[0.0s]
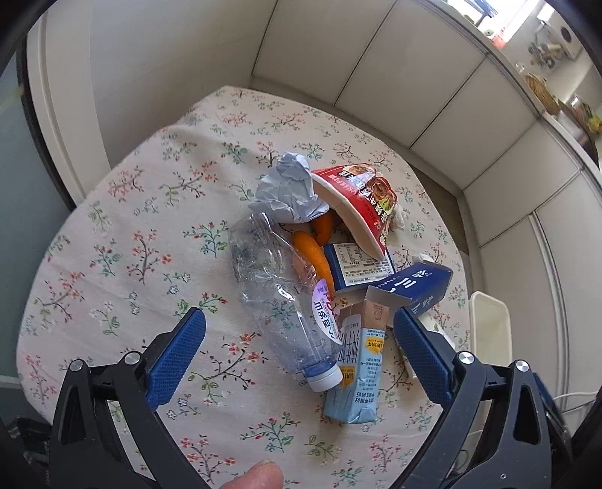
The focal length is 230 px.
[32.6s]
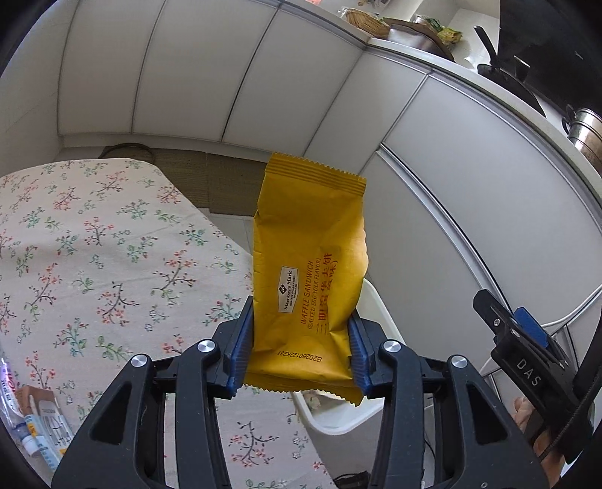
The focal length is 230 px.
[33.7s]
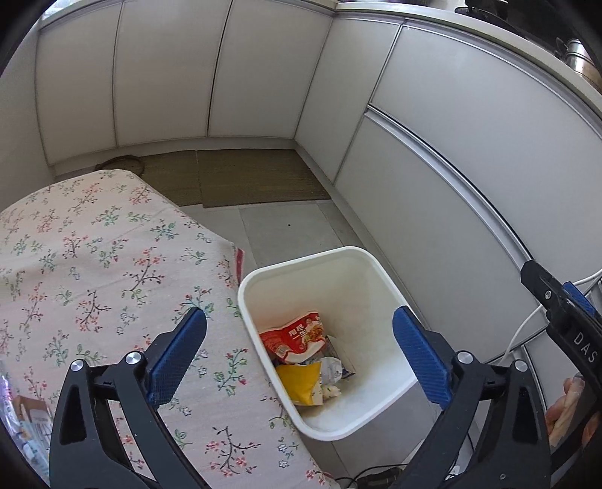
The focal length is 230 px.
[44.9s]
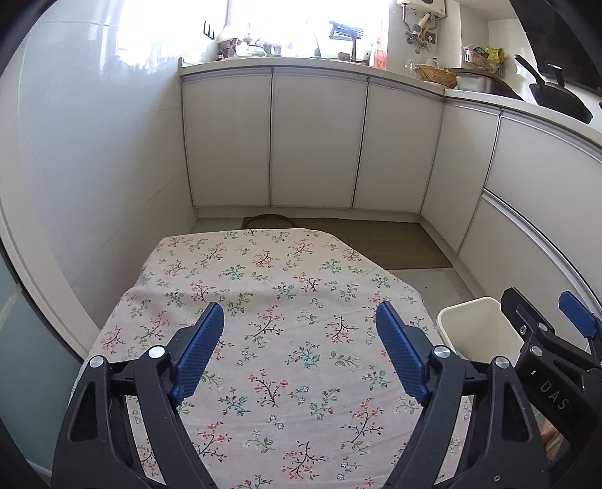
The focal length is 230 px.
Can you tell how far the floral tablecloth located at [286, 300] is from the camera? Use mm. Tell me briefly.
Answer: Roughly 396 mm from the viewpoint.
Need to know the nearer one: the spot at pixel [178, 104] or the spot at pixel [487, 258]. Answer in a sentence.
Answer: The spot at pixel [487, 258] is closest.
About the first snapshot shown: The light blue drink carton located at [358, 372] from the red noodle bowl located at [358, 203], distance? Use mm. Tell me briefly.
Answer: About 173 mm apart.
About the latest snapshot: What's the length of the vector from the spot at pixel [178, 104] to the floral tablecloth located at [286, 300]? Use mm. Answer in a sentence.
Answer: I'd say 915 mm.
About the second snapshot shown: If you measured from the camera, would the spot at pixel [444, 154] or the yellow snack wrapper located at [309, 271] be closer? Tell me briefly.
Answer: The yellow snack wrapper located at [309, 271], I think.
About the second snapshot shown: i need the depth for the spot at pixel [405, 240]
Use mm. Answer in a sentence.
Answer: I'd estimate 598 mm.
